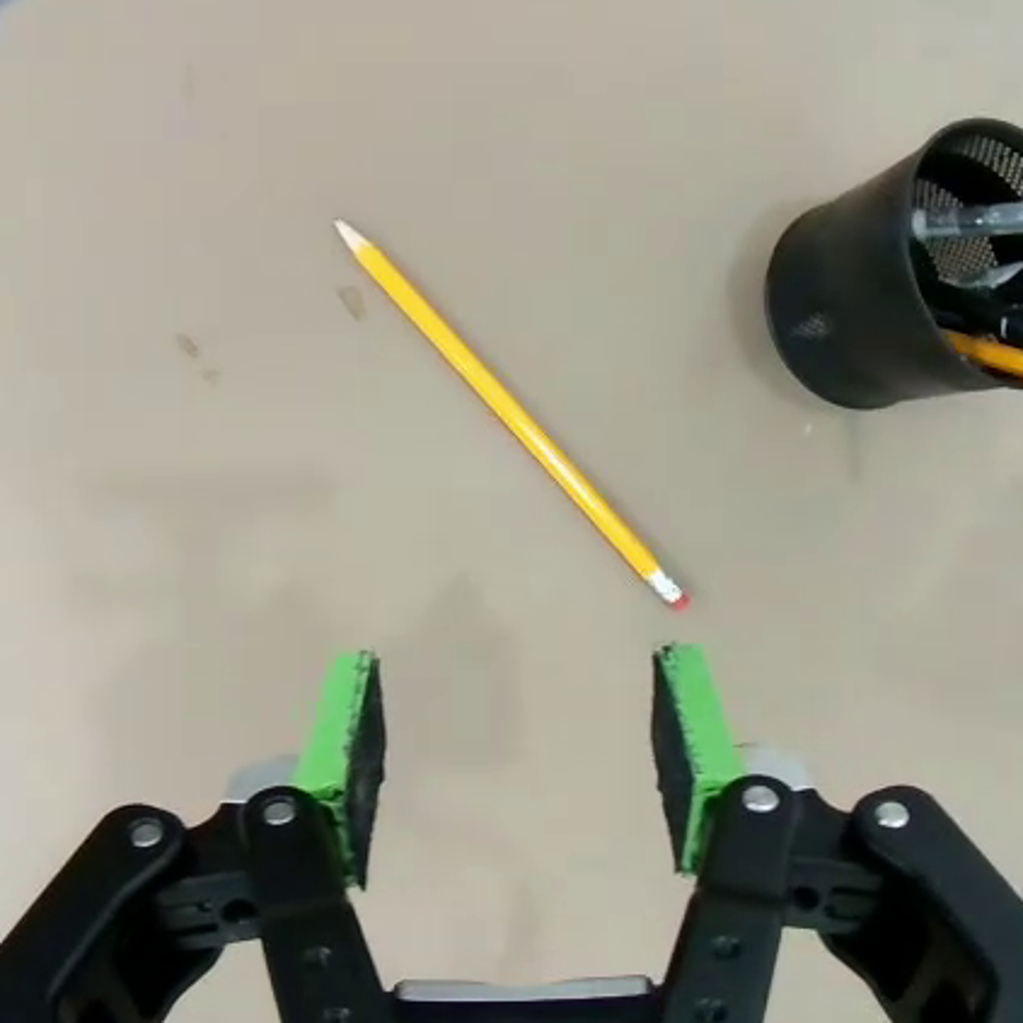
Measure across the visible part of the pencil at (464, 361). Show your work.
Physical span ≈ 18.0 cm
Edge pixels: (338, 220), (683, 605)
Span in the image = sqrt((683 - 338)^2 + (605 - 220)^2) = 517 px
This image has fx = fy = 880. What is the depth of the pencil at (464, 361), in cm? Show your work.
Distance from the camera = focal length * physical span / span in the image = 880 * 18.0 / 517 = 30.6 cm
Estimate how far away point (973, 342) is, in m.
0.238
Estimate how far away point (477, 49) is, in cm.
30.1
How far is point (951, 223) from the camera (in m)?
0.261
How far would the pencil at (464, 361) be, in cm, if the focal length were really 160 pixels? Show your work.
Distance from the camera = focal length * physical span / span in the image = 160 * 18.0 / 517 = 5.6 cm
